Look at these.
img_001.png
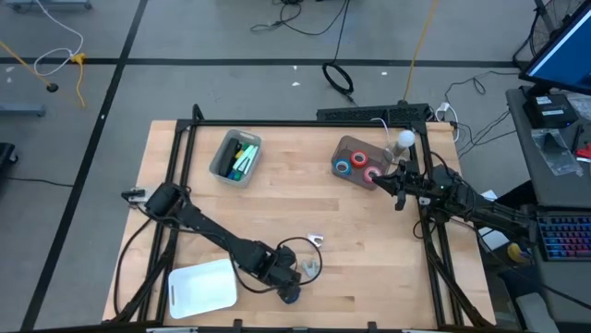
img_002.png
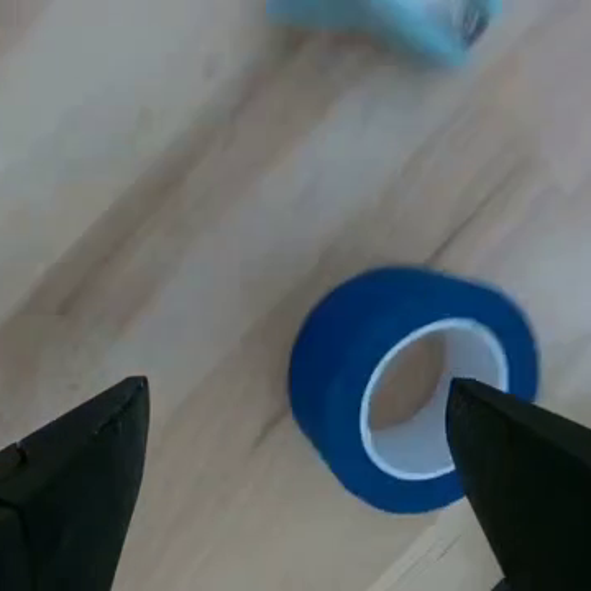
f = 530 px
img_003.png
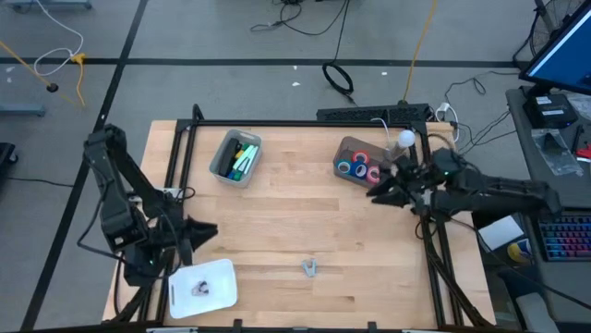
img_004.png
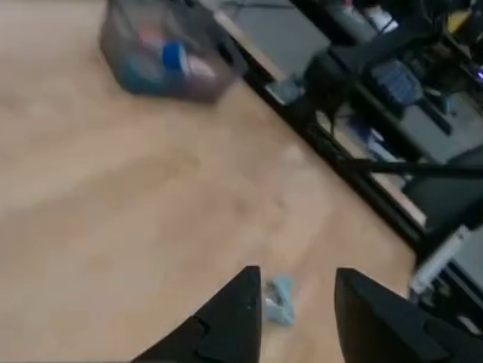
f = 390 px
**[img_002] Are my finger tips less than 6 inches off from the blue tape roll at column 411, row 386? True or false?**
true

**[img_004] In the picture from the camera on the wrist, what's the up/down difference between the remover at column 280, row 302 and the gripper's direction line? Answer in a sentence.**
To bring the jaws onto the remover at column 280, row 302 vertically in the wrist view, the gripper should travel 7.8 inches down.

